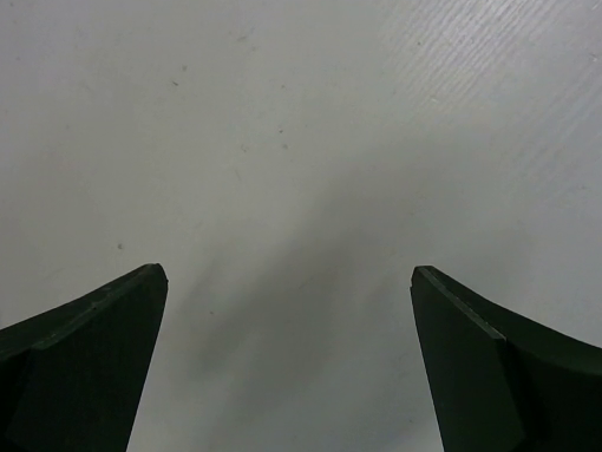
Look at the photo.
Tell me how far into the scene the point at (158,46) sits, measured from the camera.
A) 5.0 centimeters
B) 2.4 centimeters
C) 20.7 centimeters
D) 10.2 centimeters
C) 20.7 centimeters
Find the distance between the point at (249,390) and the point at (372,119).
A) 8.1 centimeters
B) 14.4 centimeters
B) 14.4 centimeters
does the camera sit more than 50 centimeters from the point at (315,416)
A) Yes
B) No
B) No
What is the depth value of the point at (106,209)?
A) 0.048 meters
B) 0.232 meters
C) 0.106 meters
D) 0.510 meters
B) 0.232 meters
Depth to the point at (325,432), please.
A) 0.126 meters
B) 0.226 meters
B) 0.226 meters
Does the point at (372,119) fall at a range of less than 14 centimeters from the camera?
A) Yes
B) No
B) No
